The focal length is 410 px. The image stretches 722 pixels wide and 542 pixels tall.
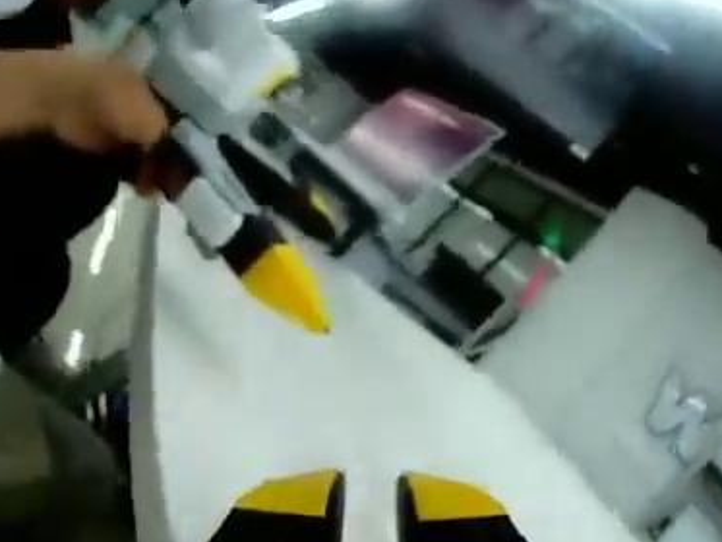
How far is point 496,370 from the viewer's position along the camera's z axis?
2887mm

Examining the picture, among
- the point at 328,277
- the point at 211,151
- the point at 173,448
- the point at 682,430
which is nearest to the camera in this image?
the point at 173,448

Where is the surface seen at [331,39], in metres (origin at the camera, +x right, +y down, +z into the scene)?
(-0.379, -3.046, 4.770)

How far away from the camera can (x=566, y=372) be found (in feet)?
8.541

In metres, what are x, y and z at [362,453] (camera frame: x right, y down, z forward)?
(0.001, 0.114, 0.238)

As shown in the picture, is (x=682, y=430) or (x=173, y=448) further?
(x=682, y=430)

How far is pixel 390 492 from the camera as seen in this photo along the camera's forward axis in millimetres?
219

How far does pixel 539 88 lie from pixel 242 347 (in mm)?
710

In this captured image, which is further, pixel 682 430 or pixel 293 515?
pixel 682 430

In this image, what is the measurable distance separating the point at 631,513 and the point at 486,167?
393.1cm

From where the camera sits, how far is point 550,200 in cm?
394.7

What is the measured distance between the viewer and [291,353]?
0.285m

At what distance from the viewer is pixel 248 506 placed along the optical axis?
0.080m

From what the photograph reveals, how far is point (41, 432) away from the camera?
257 millimetres

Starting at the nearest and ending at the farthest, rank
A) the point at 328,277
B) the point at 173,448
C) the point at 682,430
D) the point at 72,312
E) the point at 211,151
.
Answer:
the point at 173,448 < the point at 211,151 < the point at 328,277 < the point at 72,312 < the point at 682,430

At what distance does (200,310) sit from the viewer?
22.9cm

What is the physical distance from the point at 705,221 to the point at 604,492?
7.159ft

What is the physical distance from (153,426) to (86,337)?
1.222 metres

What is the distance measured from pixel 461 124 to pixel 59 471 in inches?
32.23

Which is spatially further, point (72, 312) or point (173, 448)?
point (72, 312)

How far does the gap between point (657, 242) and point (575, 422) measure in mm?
1509

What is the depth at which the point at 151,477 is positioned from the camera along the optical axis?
116 millimetres

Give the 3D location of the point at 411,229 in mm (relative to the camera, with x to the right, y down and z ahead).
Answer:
(605, -500, 4882)
